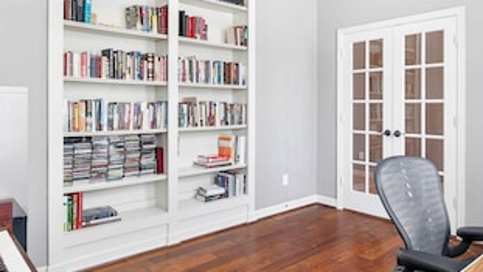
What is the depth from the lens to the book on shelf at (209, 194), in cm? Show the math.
Opposite edges: (195, 196), (225, 190)
Actual size across the line of sight: about 28.1 cm
Apparent size = sqrt((225 - 195)^2 + (196 - 190)^2) = 31 px
Focal length: about 360 px
Distance = focal length * actual size / apparent size = 360 * 28.1 / 31 = 326.3 cm
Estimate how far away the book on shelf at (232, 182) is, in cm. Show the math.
Opposite edges: (213, 183), (247, 183)
Actual size across the line of sight: about 32.3 cm
Apparent size = 247 - 213 = 34 px
Distance = focal length * actual size / apparent size = 360 * 32.3 / 34 = 342.0 cm
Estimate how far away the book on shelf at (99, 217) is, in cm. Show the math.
Opposite edges: (82, 219), (118, 212)
Actual size across the line of sight: about 27.4 cm
Apparent size = sqrt((118 - 82)^2 + (219 - 212)^2) = 37 px
Distance = focal length * actual size / apparent size = 360 * 27.4 / 37 = 266.6 cm
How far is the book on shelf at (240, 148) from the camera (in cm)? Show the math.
Opposite edges: (241, 134), (239, 165)
Actual size across the line of sight: about 29.0 cm
Apparent size = sqrt((241 - 239)^2 + (165 - 134)^2) = 31 px
Distance = focal length * actual size / apparent size = 360 * 29.0 / 31 = 336.8 cm
